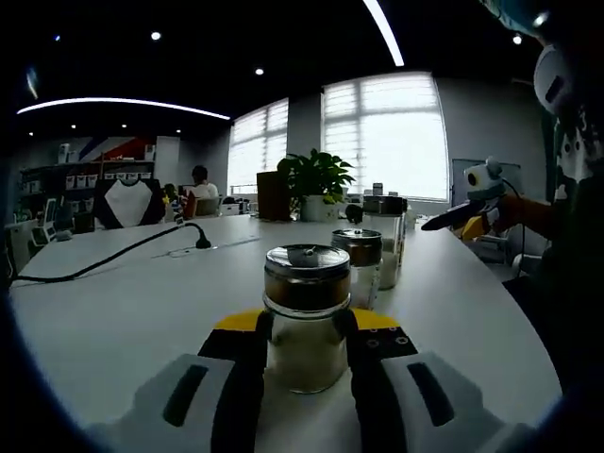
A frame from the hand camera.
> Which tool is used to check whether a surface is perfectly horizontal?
A spirit level
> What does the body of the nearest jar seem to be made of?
It seems to be made of clear glass or plastic.
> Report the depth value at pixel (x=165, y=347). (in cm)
10.4 cm
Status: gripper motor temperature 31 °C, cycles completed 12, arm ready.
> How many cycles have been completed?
12 cycles
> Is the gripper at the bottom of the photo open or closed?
It is partly open, with its fingers on either side of a jar.
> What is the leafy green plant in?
A white pot
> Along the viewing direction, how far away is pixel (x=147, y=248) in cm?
35.9 cm
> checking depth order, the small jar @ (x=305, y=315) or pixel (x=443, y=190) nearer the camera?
the small jar @ (x=305, y=315)
